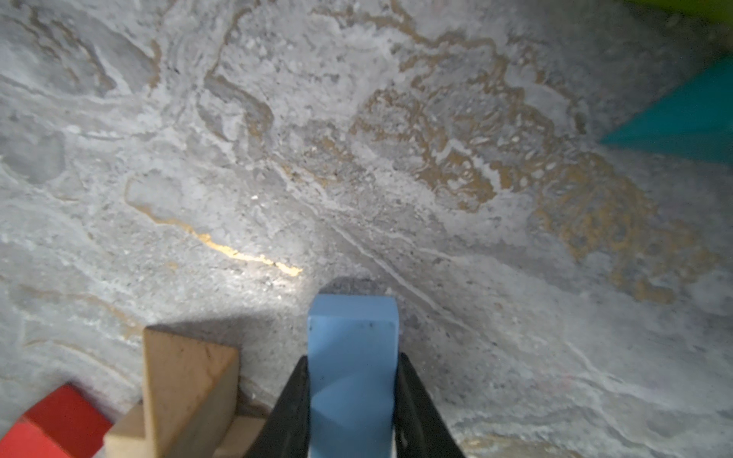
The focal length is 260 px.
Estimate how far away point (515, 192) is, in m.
0.085
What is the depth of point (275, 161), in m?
0.087
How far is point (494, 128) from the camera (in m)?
0.082
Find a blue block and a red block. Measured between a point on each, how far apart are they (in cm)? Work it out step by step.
Blue block: at (352, 323), depth ≈ 7.8 cm
Red block: at (62, 428), depth ≈ 9.9 cm
Gap in the image plane ≈ 12.1 cm
Depth gap = 9.9 − 7.8 = 2.1 cm
Straight-line distance = √(gap in the image plane² + depth gap²) = √(12.1² + 2.1²) = 12.3 cm
